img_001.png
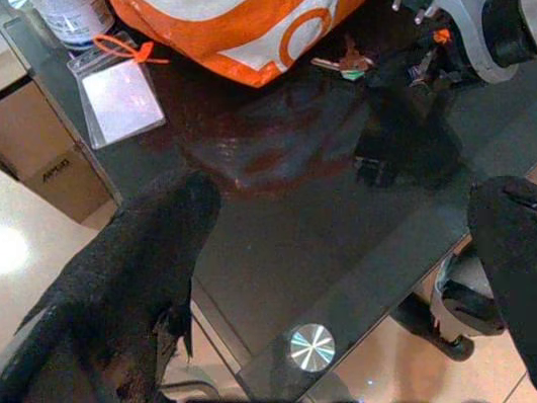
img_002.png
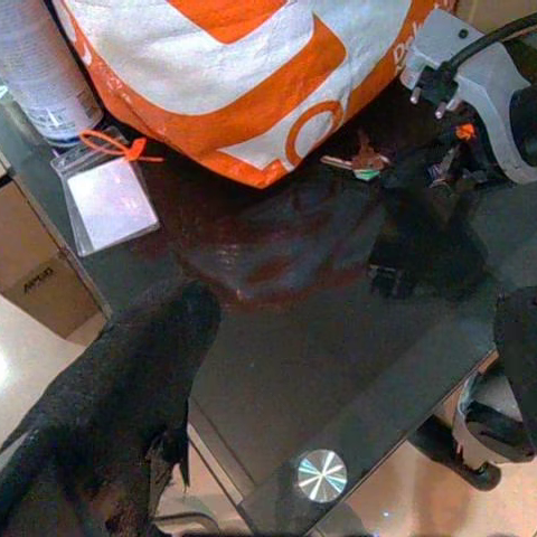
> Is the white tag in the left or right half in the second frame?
Left
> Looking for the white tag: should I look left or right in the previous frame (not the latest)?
Left
